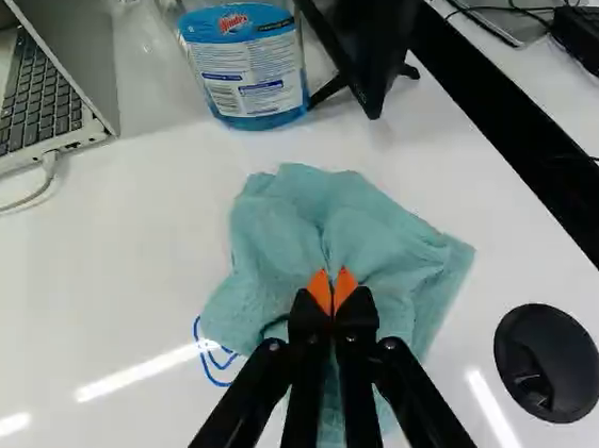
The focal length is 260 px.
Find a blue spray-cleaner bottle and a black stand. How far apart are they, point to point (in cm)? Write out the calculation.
Blue spray-cleaner bottle: pixel (244, 67), depth ≈ 22.7 cm
Black stand: pixel (356, 35), depth ≈ 21.8 cm
Difference across the image ≈ 10.2 cm
Depth difference = 22.7 − 21.8 = 0.9 cm
Total distance = √(difference across the image² + depth difference²) = √(10.2² + 0.9²) = 10.2 cm
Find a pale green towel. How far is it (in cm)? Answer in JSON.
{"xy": [287, 228], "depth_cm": 22.4}
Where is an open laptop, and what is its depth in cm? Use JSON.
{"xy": [47, 89], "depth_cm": 30.3}
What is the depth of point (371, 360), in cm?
12.0
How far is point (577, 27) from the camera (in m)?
0.329
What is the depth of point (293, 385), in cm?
10.6
